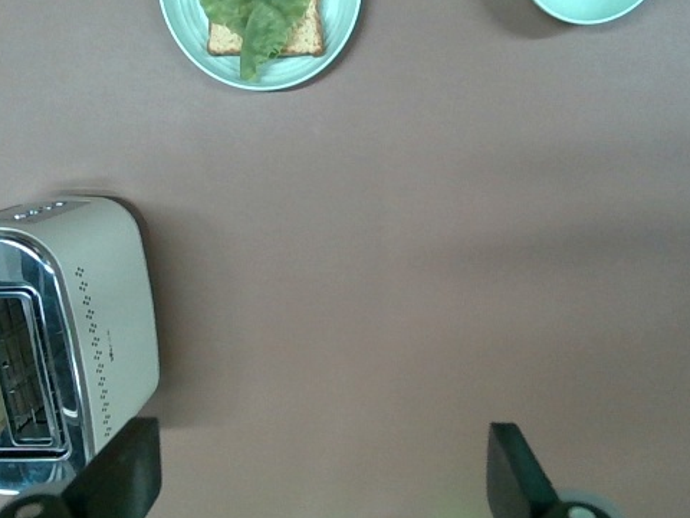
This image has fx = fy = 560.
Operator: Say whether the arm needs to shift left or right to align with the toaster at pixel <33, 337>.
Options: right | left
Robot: left
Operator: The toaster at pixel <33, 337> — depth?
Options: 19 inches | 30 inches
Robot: 19 inches
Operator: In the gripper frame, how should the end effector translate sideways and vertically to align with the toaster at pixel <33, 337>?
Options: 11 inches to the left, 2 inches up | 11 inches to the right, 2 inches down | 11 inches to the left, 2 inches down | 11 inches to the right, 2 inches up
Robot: 11 inches to the left, 2 inches down
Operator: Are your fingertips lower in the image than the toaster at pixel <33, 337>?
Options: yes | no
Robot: yes
